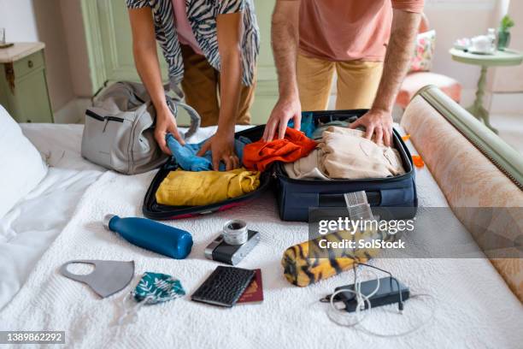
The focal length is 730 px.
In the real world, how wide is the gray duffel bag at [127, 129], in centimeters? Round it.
about 30 centimeters
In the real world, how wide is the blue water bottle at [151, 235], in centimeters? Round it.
about 7 centimeters
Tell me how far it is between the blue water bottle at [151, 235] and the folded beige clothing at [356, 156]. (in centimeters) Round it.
about 60 centimeters
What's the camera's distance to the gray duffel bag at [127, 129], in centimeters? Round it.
about 234 centimeters
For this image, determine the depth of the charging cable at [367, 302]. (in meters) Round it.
about 1.71 meters
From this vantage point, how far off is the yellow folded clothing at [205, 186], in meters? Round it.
about 2.09 meters
